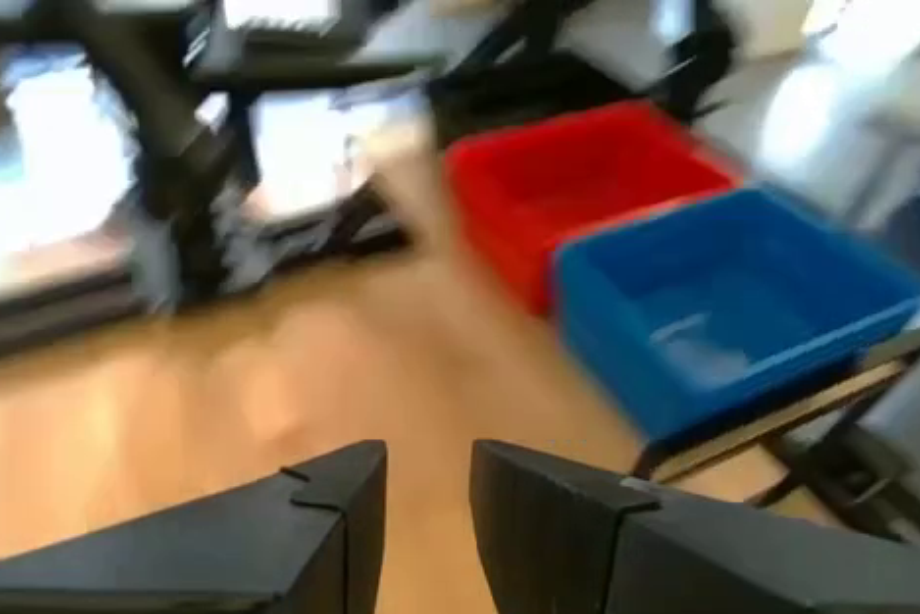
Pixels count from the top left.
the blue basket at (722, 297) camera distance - 42 centimetres.
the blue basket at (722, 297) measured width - 17 centimetres.
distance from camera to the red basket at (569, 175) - 52 centimetres.
